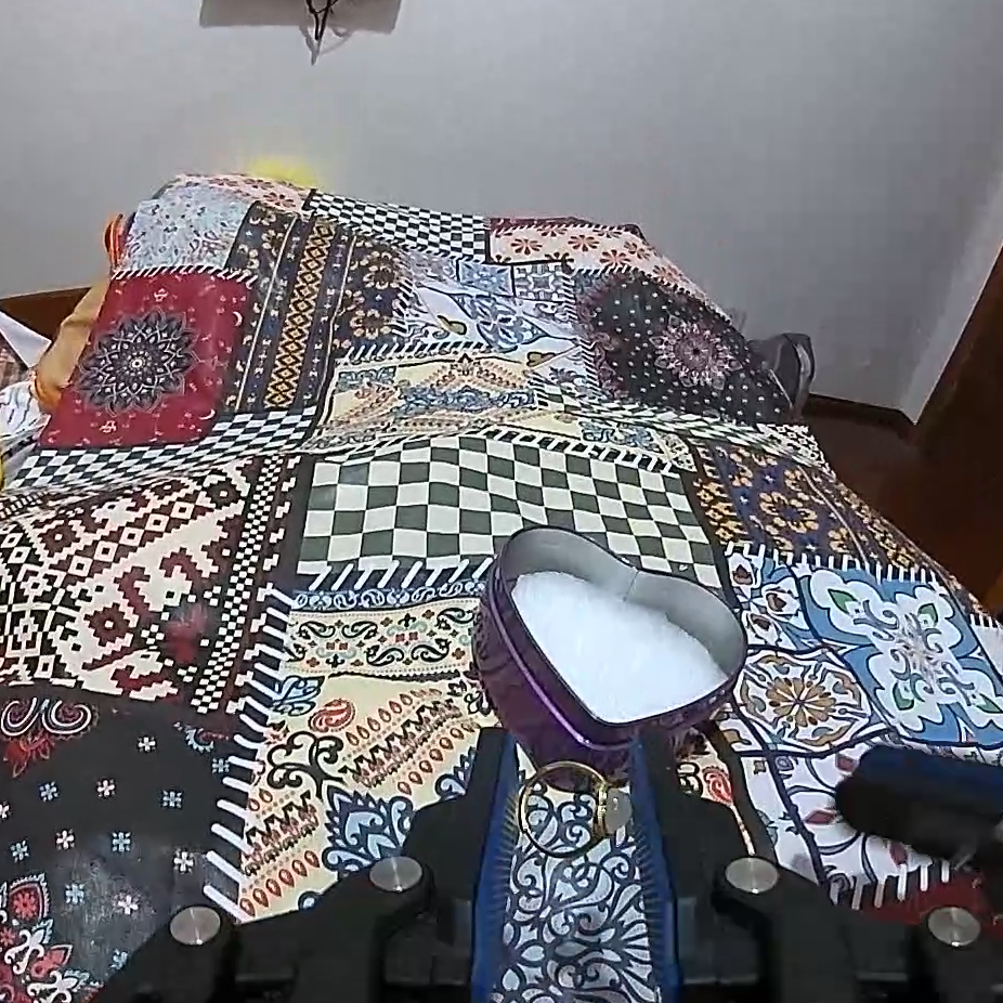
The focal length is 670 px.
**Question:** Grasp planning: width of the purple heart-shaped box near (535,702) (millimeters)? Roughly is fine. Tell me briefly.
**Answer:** Looks like 86 mm.

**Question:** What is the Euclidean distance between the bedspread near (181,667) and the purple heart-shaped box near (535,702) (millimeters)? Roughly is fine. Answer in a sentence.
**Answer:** The distance is about 133 mm.

